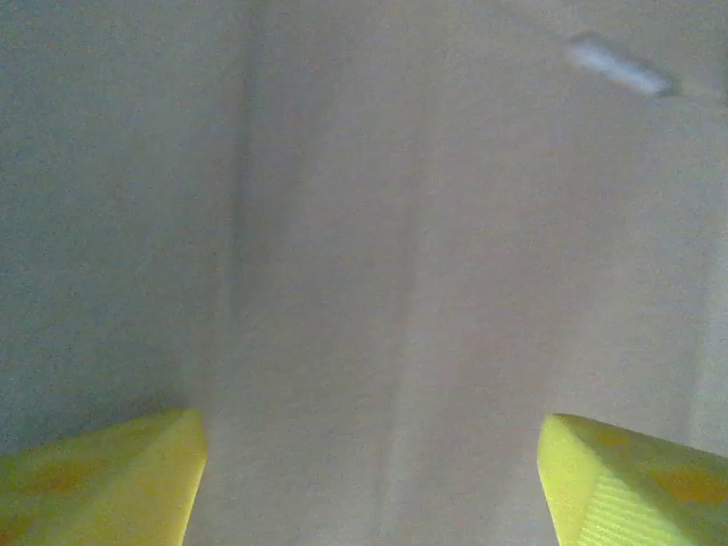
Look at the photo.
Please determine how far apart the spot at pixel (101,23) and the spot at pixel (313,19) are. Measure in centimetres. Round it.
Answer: 5 centimetres
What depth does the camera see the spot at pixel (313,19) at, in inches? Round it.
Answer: 4 inches
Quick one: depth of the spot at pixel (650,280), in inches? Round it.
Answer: 7 inches
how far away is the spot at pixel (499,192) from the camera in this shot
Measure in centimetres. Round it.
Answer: 14 centimetres
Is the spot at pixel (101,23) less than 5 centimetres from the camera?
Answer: no
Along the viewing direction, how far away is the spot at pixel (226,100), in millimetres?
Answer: 100 millimetres
